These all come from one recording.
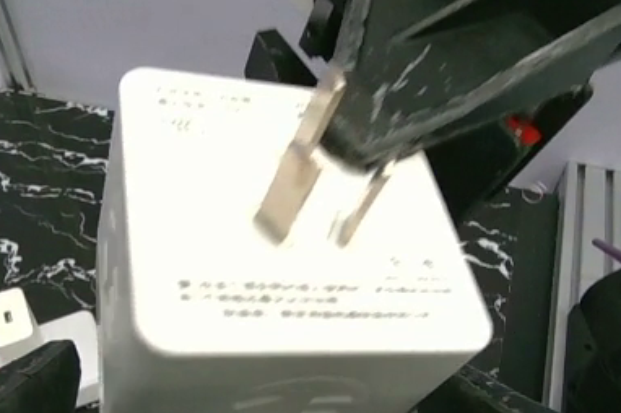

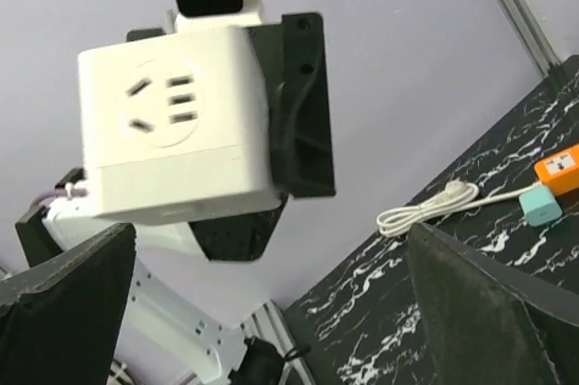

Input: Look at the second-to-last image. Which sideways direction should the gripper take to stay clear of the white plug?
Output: right
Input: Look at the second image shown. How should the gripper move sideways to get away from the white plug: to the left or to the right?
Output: right
